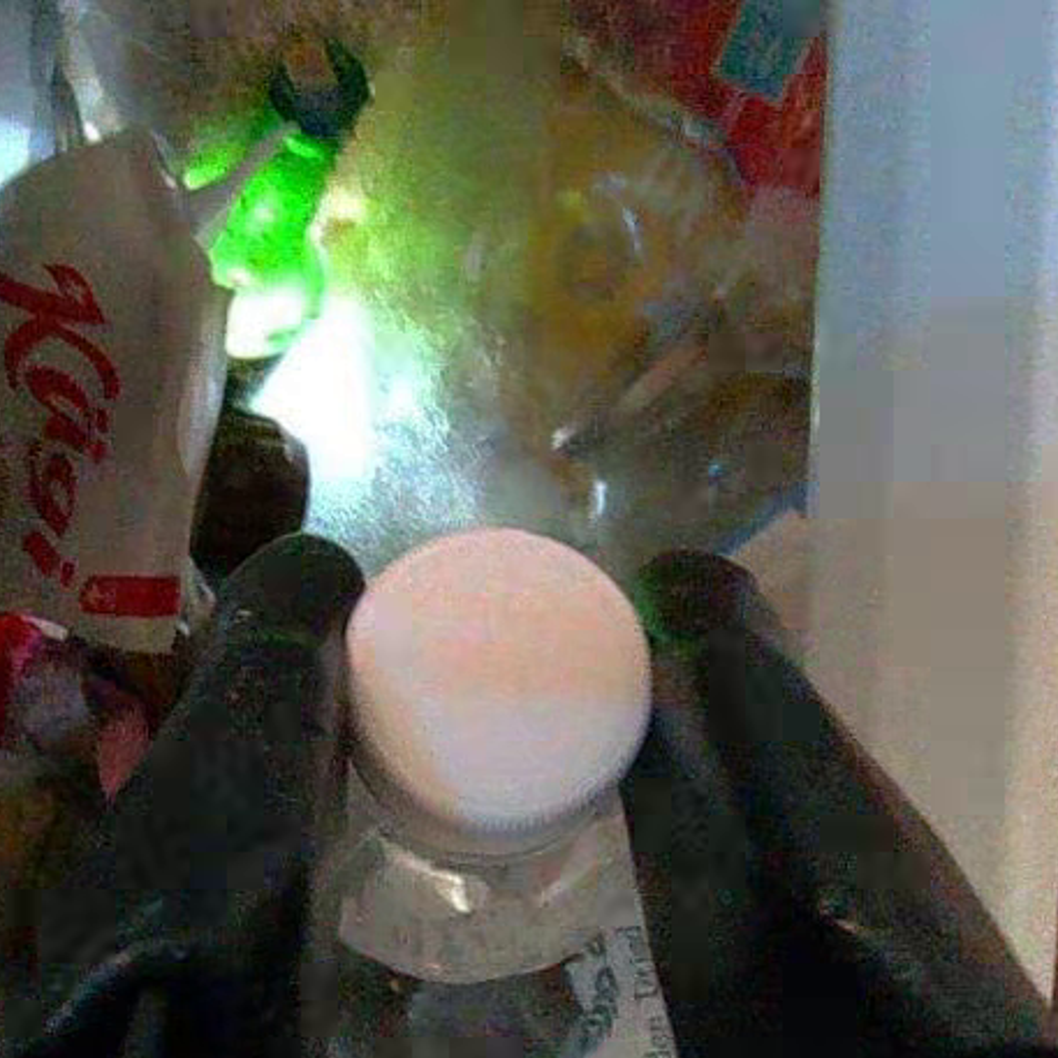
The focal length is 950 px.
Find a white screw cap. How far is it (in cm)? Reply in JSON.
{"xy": [501, 681], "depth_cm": 8.2}
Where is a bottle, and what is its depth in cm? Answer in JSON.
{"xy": [491, 961], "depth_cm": 11.2}
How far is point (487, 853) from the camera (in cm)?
8.6
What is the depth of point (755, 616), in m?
0.086
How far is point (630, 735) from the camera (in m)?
0.081
